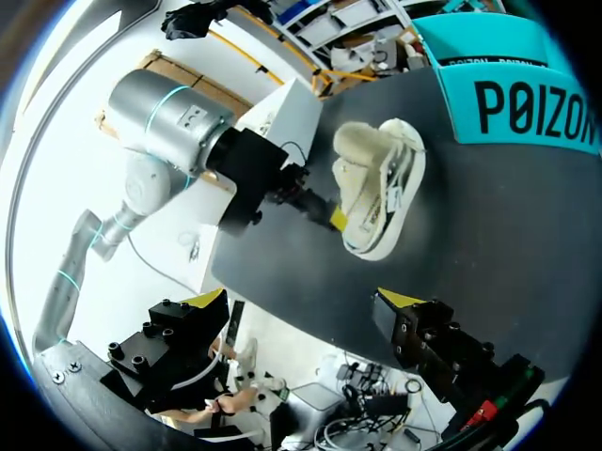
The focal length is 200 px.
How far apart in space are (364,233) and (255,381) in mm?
1520

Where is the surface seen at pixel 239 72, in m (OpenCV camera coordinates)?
(-0.618, -1.483, 1.476)

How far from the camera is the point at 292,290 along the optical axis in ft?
1.30

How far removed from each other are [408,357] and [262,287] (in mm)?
440

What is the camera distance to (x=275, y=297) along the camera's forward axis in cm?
42.2

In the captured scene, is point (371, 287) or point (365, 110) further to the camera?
point (365, 110)

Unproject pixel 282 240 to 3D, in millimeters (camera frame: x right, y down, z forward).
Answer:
(-47, 41, 477)

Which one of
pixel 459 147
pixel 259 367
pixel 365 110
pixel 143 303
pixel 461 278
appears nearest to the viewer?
pixel 461 278

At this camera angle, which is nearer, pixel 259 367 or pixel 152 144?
pixel 152 144

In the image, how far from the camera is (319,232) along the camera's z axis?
0.40 m

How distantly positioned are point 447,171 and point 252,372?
6.105ft

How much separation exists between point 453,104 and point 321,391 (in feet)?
3.95

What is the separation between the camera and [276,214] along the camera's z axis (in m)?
0.53

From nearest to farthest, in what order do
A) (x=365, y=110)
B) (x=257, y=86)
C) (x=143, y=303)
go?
(x=365, y=110) → (x=143, y=303) → (x=257, y=86)

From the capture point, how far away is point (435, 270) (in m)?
0.23

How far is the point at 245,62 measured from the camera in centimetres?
146.0

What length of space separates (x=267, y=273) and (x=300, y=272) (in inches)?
4.36

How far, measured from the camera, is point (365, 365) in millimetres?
722

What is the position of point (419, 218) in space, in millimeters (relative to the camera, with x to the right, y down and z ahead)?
(182, -7, 270)

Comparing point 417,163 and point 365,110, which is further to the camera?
point 365,110

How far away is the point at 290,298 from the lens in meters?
0.39

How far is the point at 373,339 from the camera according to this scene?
24.7cm

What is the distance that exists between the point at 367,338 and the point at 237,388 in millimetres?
1853
